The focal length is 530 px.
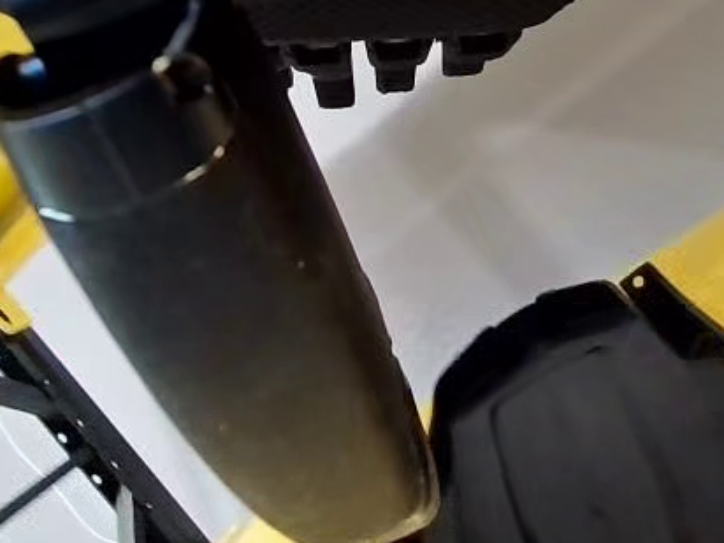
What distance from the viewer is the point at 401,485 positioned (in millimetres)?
89

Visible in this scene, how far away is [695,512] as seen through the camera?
144 mm

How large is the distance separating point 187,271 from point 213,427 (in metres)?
0.03

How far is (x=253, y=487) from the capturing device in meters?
0.08

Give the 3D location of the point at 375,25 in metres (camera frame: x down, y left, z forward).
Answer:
(-0.033, -0.002, 0.070)

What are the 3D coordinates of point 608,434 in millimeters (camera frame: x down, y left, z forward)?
(50, -77, 172)

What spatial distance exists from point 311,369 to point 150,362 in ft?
0.07

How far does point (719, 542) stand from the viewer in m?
0.14

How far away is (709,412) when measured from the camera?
0.507ft

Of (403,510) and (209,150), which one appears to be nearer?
(209,150)

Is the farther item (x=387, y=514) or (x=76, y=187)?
(x=387, y=514)

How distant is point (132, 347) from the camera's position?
0.06 meters

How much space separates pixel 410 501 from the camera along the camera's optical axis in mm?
92

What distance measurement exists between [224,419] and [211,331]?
1.5 cm

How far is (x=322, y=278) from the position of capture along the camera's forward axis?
0.212 feet

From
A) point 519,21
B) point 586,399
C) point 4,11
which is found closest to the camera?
point 4,11

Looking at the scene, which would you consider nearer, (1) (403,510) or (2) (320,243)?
(2) (320,243)

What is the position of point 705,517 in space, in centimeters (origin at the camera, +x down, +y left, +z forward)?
(6.2, -8.7, 14.2)

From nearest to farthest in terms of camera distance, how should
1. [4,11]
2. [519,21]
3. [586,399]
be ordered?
[4,11] < [519,21] < [586,399]

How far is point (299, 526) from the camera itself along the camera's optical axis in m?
0.09

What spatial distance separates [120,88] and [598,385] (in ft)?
0.60

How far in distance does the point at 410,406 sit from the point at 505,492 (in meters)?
0.10

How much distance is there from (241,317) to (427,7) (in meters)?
0.05
